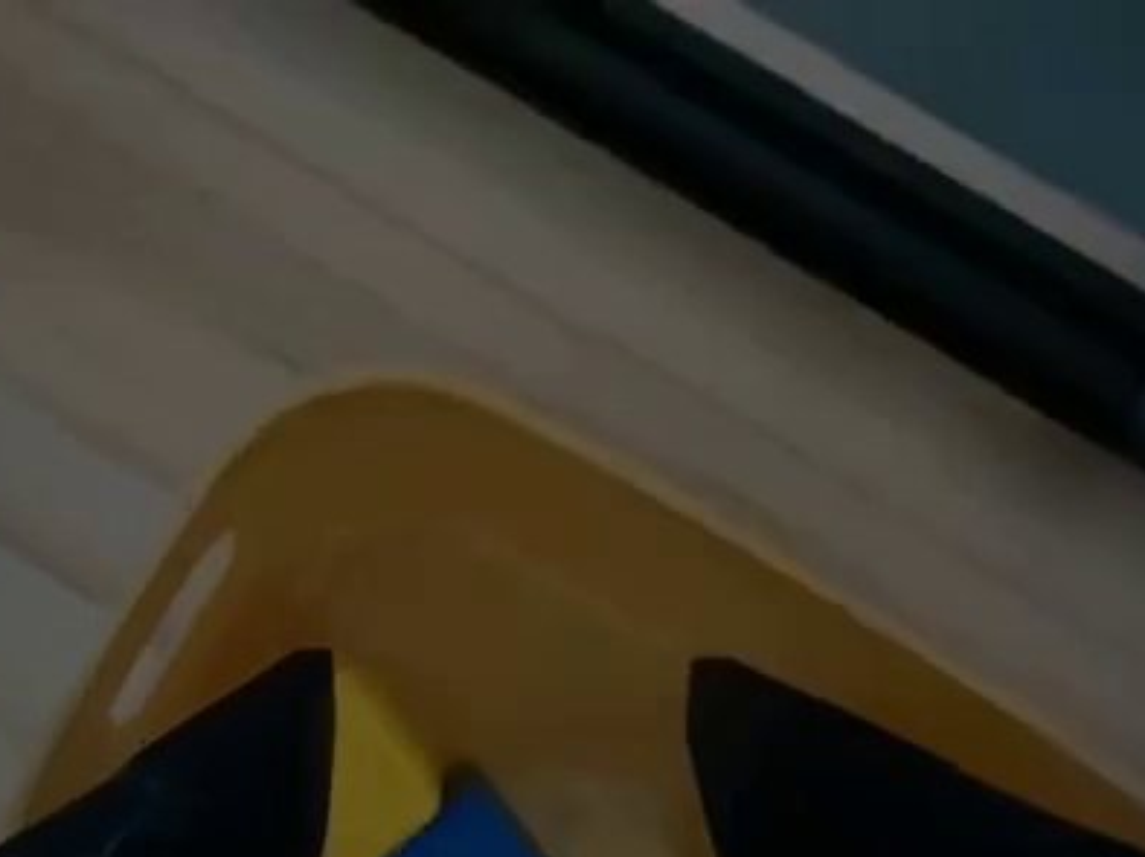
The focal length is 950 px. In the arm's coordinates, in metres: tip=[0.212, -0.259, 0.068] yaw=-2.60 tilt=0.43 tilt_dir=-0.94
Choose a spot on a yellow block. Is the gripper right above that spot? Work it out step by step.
Yellow block: pixel (382, 800)
Where the gripper would land: (502, 651)
Offset right in the picture ≈ -0.021 m
Offset up in the picture ≈ -0.023 m
Picture right, in the arm's axes = (cos(yaw), sin(yaw)) = (cos(-2.60), sin(-2.60)) = (-0.857, -0.516)
Picture up, in the arm's axes = (-sin(yaw), cos(yaw)) = (0.516, -0.857)
Move = offset right × picture right + offset up × picture up = -0.021 × (-0.857, -0.516) + (-0.023) × (0.516, -0.857) = (0.006, 0.031) m
New position = tip + move = (0.212, -0.259) + (0.006, 0.031) = (0.218, -0.228) m
Length of the move = √(0.006² + 0.031²) = 0.032 m
Lined up (within 0.02 m)? 0.032 ≥ 0.02, so no
